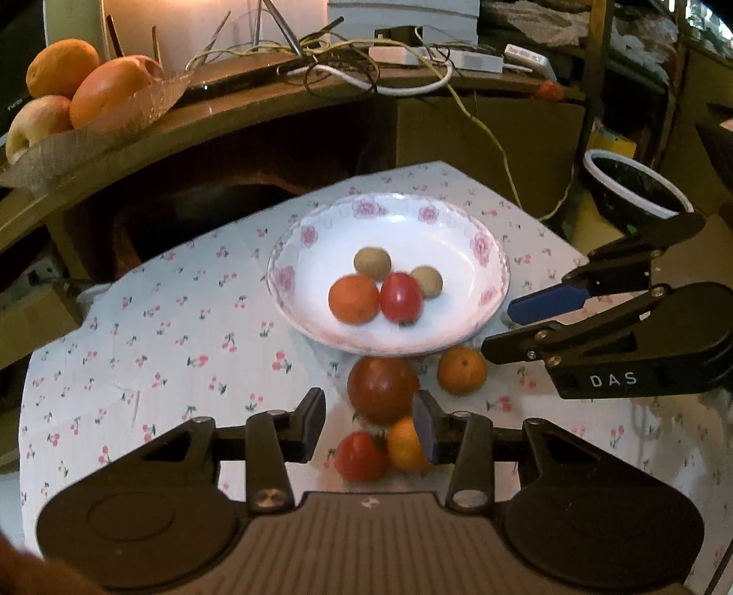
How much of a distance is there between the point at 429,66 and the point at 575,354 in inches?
15.78

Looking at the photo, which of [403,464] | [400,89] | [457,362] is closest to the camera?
[403,464]

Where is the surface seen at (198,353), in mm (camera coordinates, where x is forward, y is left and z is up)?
(240, 132, -28)

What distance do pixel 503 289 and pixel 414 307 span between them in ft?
0.214

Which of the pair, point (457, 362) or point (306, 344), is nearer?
point (457, 362)

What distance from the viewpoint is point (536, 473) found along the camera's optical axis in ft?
0.219

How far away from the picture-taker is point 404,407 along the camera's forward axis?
0.188 metres

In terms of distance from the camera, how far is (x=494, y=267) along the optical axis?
0.251 meters

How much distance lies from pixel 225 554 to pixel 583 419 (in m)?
0.230

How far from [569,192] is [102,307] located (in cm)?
83.4

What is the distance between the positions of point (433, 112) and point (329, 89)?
15.1 centimetres

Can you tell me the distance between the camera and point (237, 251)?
0.317m

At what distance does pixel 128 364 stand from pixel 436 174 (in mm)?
402

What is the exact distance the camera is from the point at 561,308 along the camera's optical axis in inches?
7.49

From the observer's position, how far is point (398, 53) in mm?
437

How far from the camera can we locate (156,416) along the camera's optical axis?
0.204 metres

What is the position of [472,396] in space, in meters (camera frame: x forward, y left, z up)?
(0.214, -0.068, -0.052)

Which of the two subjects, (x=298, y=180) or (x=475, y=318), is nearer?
(x=475, y=318)

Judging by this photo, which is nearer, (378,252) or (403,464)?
(403,464)

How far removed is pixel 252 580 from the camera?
3.8cm

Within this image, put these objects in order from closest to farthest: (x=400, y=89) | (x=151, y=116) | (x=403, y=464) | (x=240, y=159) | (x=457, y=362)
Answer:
(x=403, y=464)
(x=457, y=362)
(x=151, y=116)
(x=400, y=89)
(x=240, y=159)

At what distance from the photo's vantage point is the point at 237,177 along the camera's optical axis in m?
0.353

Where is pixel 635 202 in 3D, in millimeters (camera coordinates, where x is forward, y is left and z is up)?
(420, -450, 194)
